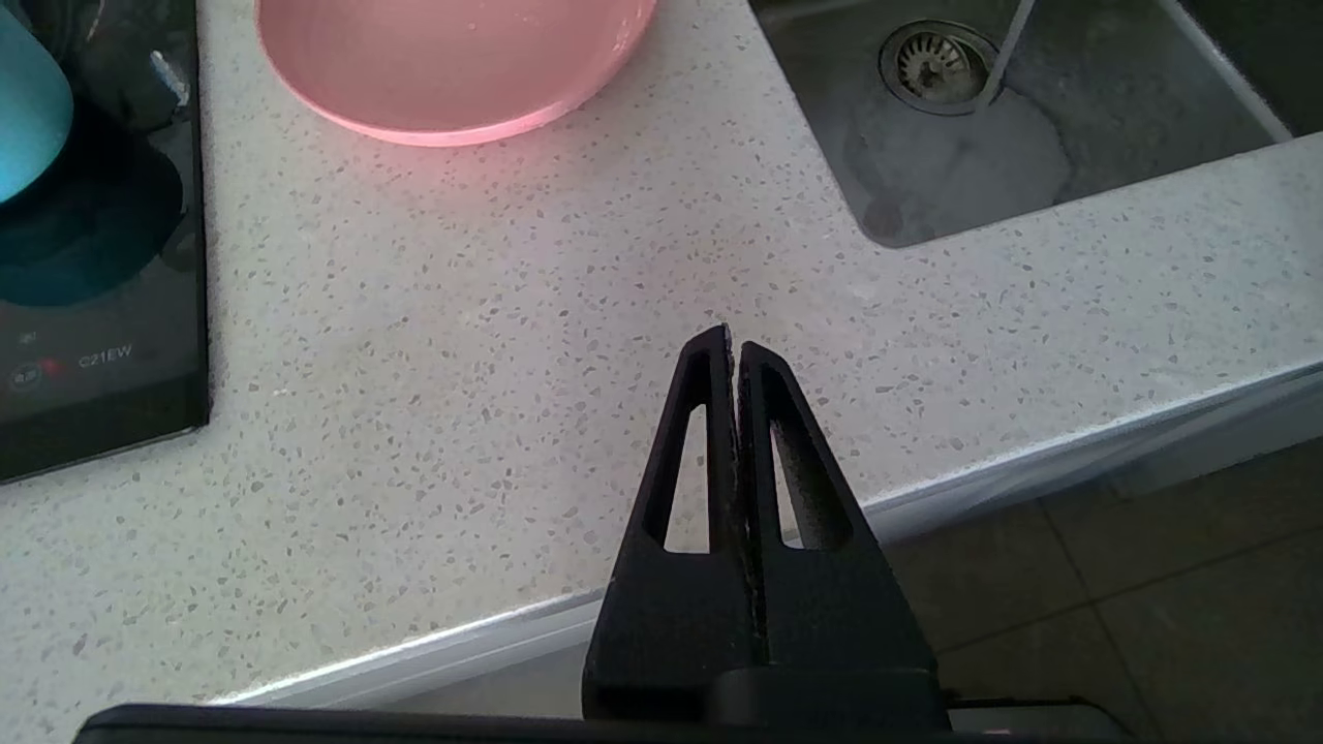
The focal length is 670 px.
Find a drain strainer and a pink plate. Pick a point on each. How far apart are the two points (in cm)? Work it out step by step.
Drain strainer: pixel (934, 60), depth ≈ 62.6 cm
Pink plate: pixel (438, 73), depth ≈ 33.7 cm
Difference in the image plane ≈ 39.7 cm
Depth difference = 62.6 − 33.7 = 28.9 cm
Total distance = √(difference in the image plane² + depth difference²) = √(39.7² + 28.9²) = 49.1 cm
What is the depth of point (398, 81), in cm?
33.2
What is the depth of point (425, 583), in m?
0.251
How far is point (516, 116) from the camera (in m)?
0.296
